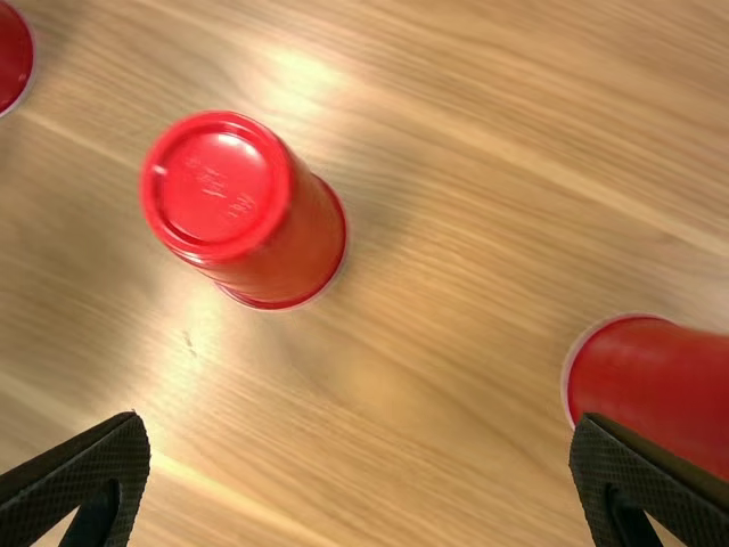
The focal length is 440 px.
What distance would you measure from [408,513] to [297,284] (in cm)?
15.7

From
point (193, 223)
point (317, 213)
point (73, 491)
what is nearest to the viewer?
point (73, 491)

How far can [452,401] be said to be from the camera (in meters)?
0.275

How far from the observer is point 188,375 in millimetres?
281

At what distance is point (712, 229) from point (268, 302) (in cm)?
28.8

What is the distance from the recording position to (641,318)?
277mm

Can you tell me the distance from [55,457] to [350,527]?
0.786 ft

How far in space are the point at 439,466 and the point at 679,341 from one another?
0.149 metres

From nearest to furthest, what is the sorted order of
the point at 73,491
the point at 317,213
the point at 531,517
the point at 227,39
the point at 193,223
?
1. the point at 73,491
2. the point at 193,223
3. the point at 317,213
4. the point at 531,517
5. the point at 227,39

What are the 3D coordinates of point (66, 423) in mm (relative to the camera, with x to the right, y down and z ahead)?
(-186, 95, 280)

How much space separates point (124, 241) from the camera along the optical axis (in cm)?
29.0

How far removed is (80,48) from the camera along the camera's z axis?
30.4cm

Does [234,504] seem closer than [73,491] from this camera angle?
No

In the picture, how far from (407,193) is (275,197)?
5.30 inches

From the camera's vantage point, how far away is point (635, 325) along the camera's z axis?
26.4 cm

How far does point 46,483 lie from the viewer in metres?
0.066

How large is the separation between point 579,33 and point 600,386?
0.757 ft

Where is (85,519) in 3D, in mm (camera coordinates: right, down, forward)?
(-50, 45, 81)

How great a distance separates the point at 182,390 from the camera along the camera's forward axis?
0.280 metres

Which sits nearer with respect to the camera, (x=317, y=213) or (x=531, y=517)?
(x=317, y=213)

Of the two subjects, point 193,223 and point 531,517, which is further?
point 531,517

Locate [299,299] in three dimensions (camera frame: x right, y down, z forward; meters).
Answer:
(-0.036, 0.015, 0.275)

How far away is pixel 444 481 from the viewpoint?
271mm
